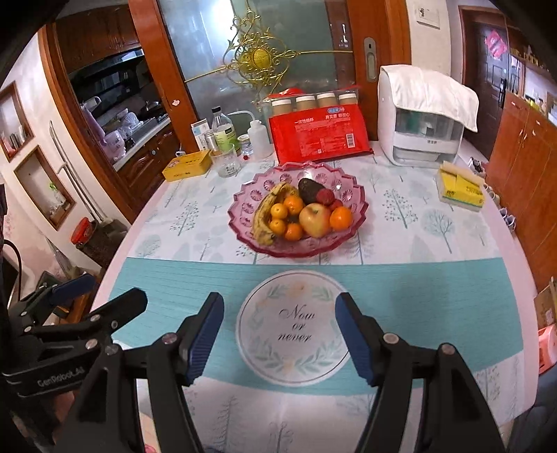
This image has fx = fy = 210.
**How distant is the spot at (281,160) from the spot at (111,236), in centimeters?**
~145.3 cm

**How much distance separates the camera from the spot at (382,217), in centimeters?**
I'd estimate 42.8 cm.

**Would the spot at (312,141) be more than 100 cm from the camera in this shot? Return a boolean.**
false

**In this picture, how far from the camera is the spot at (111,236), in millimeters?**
That's 1240 mm.

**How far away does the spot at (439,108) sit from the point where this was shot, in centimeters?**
Looks like 33.3 cm.

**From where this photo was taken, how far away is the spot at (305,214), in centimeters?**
Depth: 39.3 cm.

